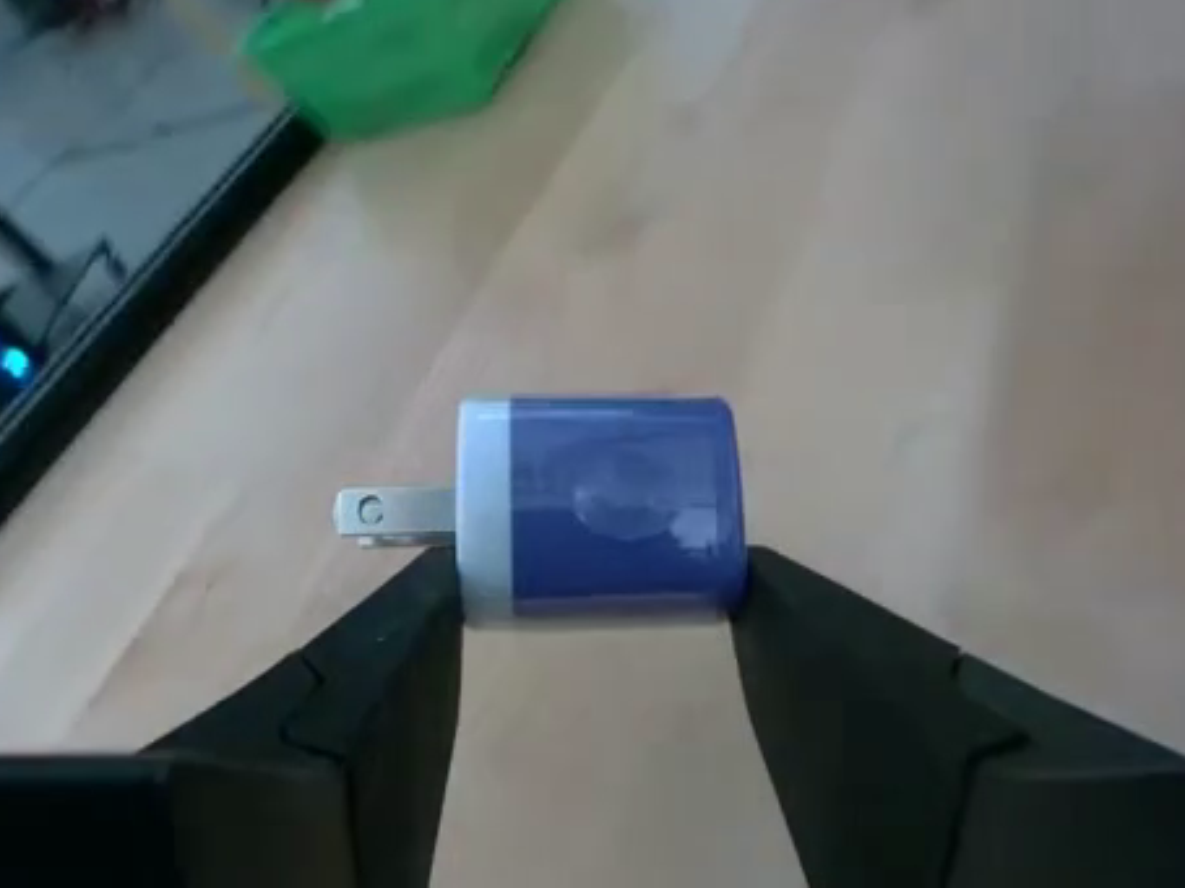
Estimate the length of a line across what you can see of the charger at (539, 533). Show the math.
True size: about 2.6 cm
Endpoints: (539, 399), (539, 615)
Size in pixels = 615 - 399 = 216 px
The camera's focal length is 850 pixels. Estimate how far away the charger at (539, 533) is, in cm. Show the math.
Depth = focal length * true size / size in pixels = 850 * 2.6 / 216 = 10.2 cm
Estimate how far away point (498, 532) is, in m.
0.097
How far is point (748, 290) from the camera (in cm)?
19.9
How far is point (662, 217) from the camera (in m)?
0.234
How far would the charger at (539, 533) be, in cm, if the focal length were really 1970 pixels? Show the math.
Depth = focal length * true size / size in pixels = 1970 * 2.6 / 216 = 23.7 cm
